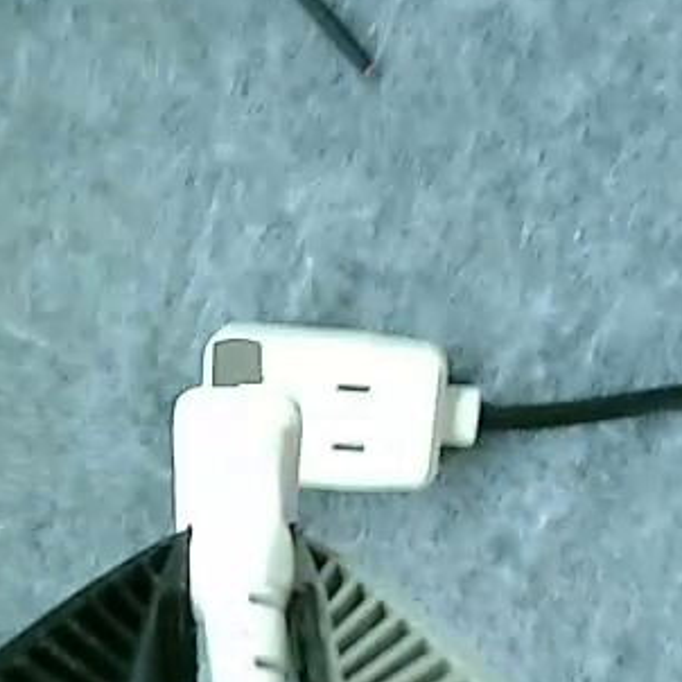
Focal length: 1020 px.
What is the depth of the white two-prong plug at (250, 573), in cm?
12.2
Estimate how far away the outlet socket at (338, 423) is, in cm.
20.5
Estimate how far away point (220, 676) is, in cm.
11.7
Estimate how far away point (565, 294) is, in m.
0.21
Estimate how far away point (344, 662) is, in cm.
10.6
